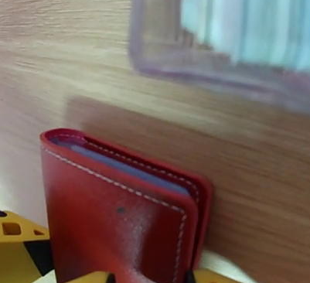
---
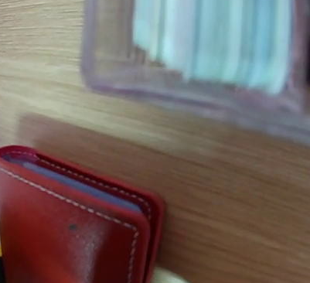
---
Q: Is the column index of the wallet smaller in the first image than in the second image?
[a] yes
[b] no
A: [b] no
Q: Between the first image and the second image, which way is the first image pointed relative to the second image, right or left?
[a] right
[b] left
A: [b] left
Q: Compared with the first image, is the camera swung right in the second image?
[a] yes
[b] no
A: [a] yes
